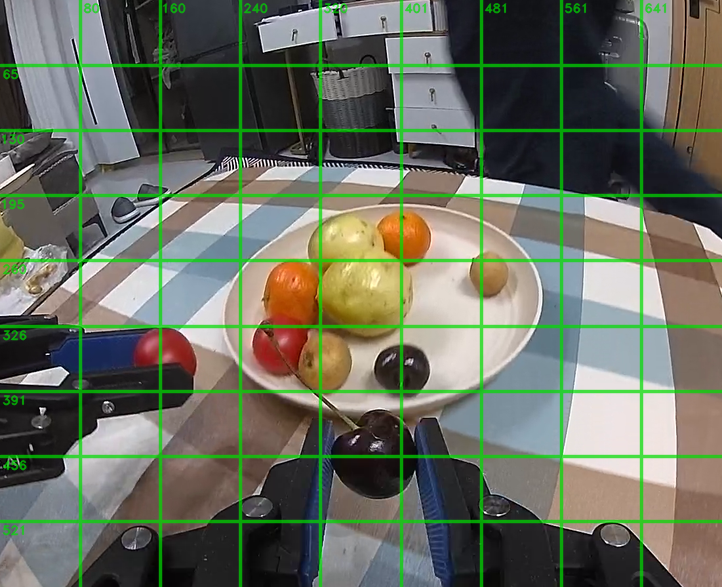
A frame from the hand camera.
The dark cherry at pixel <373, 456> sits 11.0 cm from the camera.
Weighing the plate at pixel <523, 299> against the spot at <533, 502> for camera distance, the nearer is the spot at <533, 502>.
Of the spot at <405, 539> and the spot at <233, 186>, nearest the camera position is the spot at <405, 539>.
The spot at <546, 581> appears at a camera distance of 4.9 cm.
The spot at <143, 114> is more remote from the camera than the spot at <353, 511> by 245.1 cm.
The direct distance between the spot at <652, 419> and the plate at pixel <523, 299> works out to 11.6 cm.
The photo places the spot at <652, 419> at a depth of 18.0 cm.
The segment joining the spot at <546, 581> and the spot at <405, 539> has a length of 12.6 cm.
